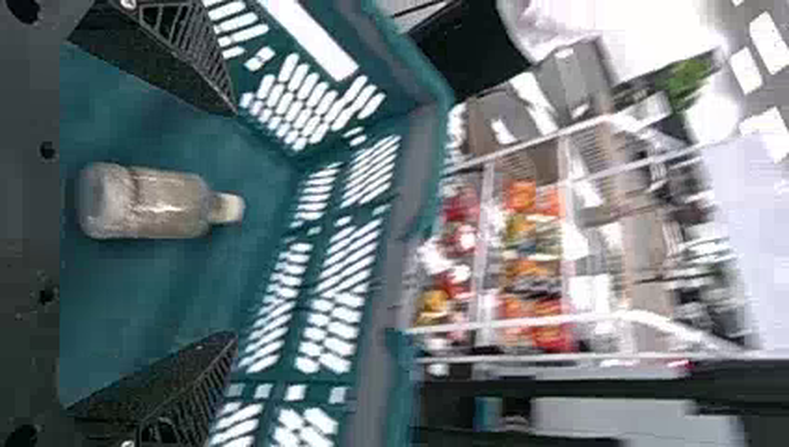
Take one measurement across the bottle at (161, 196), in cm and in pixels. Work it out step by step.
Physical size ~ 6.2 cm
Edge pixels: (161, 170), (161, 237)
Apparent size = 237 - 170 = 67 px
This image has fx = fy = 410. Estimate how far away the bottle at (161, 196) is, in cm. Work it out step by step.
Distance from the camera = focal length * physical size / apparent size = 410 * 6.2 / 67 = 37.9 cm
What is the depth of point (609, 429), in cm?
167.0
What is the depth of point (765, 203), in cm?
110.1
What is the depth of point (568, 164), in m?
1.363
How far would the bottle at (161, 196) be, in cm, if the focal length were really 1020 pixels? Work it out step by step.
Distance from the camera = focal length * physical size / apparent size = 1020 * 6.2 / 67 = 94.4 cm
